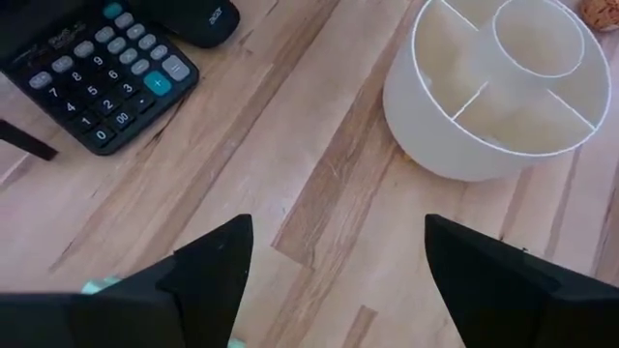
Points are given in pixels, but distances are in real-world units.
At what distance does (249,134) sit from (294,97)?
59 millimetres

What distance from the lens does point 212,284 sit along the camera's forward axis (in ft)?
0.24

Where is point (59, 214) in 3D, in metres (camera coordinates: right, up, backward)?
(-0.207, -0.031, -0.254)

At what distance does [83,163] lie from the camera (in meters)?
0.27

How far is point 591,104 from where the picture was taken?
226 millimetres

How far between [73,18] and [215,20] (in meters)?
0.12

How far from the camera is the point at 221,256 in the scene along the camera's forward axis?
0.08 metres

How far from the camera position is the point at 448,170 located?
0.26 m

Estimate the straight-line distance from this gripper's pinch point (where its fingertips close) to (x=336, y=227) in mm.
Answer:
167

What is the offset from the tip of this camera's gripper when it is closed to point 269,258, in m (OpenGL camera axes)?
(-0.046, -0.050, -0.152)

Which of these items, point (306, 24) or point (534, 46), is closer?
point (534, 46)

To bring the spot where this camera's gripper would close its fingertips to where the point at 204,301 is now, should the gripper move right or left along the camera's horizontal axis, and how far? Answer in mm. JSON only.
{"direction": "left", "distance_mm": 34}

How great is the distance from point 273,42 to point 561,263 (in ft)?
1.15

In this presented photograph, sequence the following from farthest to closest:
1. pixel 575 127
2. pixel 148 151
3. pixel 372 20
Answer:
1. pixel 372 20
2. pixel 148 151
3. pixel 575 127

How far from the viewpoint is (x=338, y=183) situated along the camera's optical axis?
28.6 cm

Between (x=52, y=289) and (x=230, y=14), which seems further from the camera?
(x=230, y=14)

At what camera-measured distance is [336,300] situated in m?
0.26

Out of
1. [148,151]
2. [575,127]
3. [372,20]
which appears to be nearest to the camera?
[575,127]

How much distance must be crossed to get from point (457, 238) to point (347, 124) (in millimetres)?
229

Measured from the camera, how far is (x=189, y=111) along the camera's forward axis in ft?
0.95

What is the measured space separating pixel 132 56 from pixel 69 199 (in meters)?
0.13

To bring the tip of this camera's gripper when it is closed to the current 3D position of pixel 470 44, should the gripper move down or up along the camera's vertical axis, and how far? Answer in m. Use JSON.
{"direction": "up", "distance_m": 0.116}

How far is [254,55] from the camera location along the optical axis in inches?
12.39

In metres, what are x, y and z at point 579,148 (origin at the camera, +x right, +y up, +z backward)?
(0.283, 0.030, -0.326)

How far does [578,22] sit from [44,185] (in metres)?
0.44

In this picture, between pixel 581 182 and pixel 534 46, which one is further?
pixel 581 182

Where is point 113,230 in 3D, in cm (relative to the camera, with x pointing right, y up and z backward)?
(-16.3, -4.5, -25.5)
